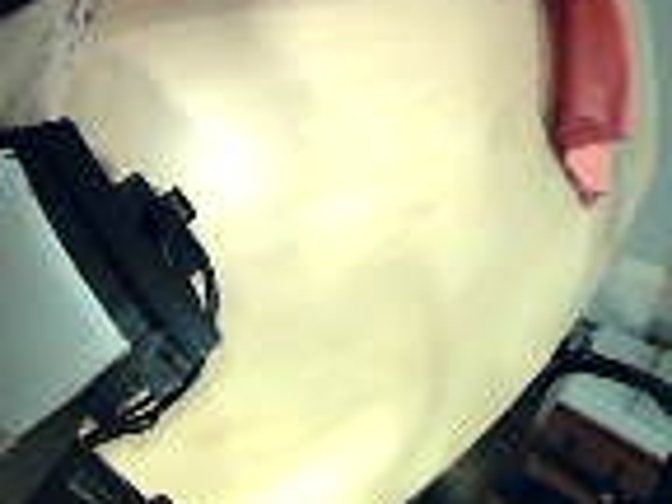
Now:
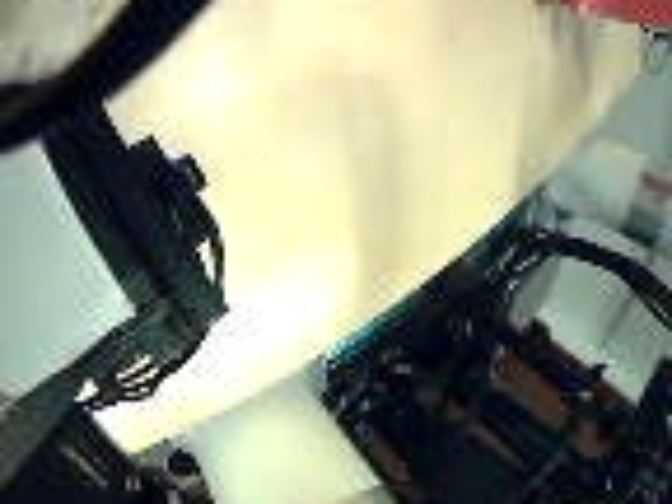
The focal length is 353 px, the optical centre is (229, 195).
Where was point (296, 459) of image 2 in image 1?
out of view
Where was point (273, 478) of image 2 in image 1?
out of view
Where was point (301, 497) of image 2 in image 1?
out of view
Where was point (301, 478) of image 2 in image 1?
out of view
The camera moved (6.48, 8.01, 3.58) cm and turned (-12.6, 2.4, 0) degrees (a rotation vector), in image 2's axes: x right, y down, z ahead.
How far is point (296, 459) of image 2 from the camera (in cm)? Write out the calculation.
In image 1: out of view, so can't triangulate
Depth by eye ≈ 16.4 cm
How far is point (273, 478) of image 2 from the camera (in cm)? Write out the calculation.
In image 1: out of view, so can't triangulate
Depth by eye ≈ 15.7 cm
